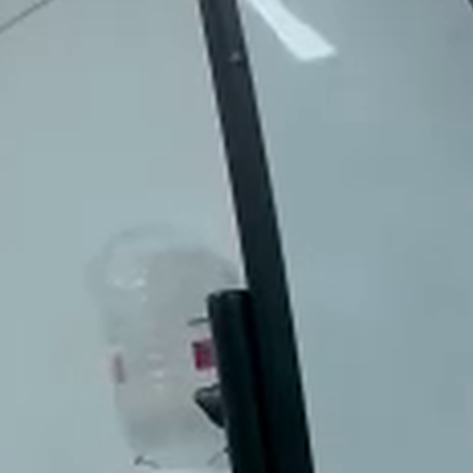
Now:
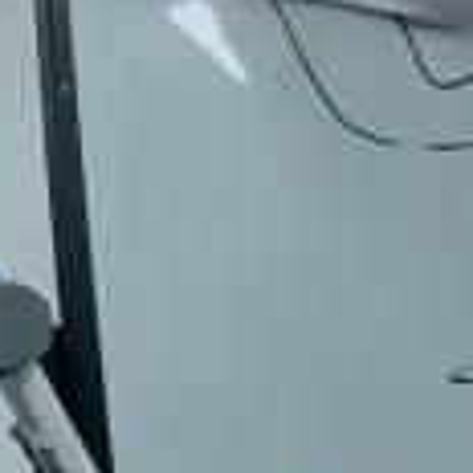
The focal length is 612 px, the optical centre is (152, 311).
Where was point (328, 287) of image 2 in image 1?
out of view
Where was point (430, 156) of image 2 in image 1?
out of view
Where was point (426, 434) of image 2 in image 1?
out of view
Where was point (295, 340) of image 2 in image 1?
out of view
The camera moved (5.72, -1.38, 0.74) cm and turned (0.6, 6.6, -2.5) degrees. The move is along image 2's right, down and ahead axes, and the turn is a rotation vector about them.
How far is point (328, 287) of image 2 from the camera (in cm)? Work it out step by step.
Match in image 1: out of view, so can't triangulate
Depth by eye ≈ 23.9 cm
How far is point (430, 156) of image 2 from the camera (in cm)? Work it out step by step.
Match in image 1: out of view, so can't triangulate
Depth by eye ≈ 22.0 cm
